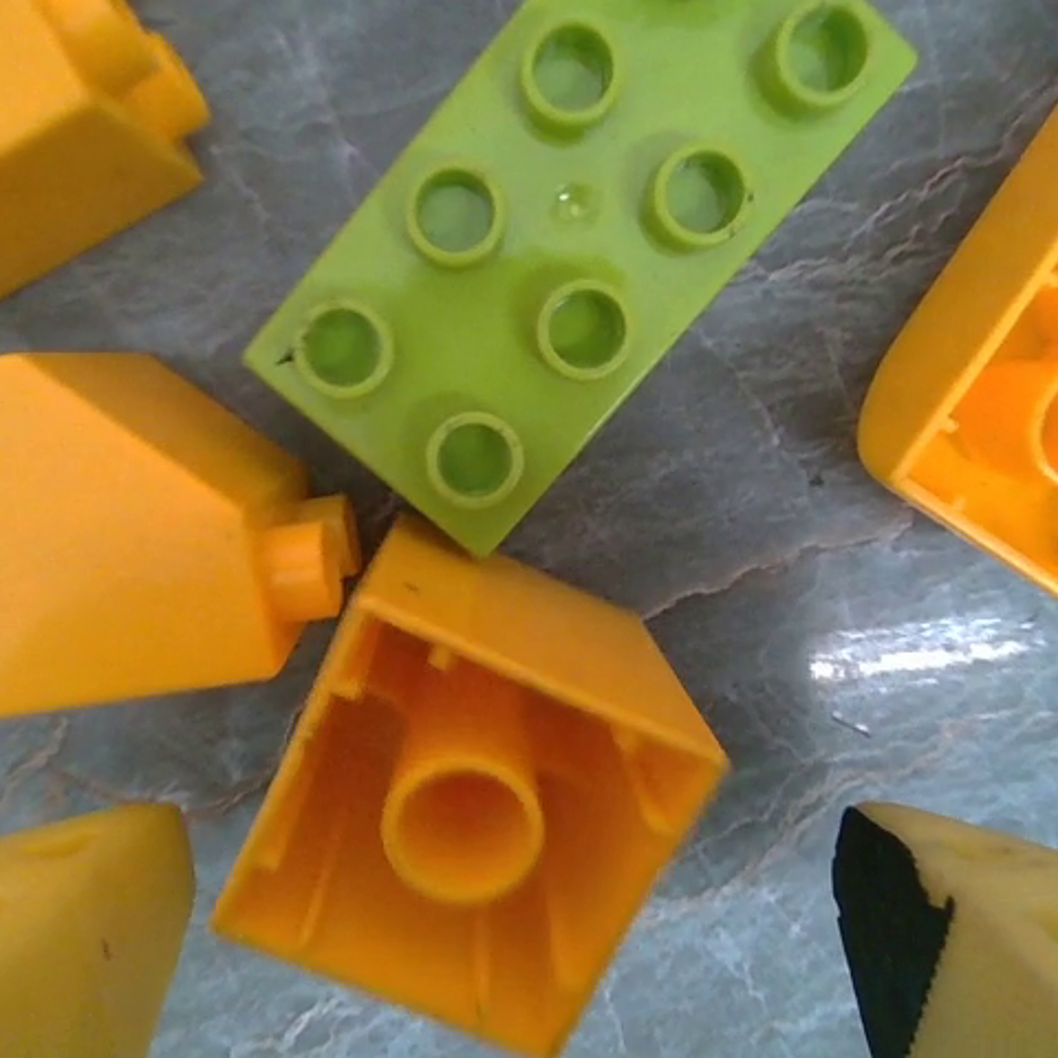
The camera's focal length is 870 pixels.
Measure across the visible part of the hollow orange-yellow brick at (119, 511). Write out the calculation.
Real size ≈ 3.3 cm
Edge pixels: (96, 353), (147, 693)
Apparent size = √((147 - 96)² + (693 - 353)²) = 344 px
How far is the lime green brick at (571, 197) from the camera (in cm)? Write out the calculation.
Real size ≈ 3.1 cm
Edge pixels: (452, 93), (700, 310)
Apparent size = √((700 - 452)² + (310 - 93)²) = 330 px
Distance = focal length × real size / apparent size = 870 × 3.1 / 330 = 8.2 cm
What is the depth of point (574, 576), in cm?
10.9
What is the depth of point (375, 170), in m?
0.099
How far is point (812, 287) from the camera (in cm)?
10.2
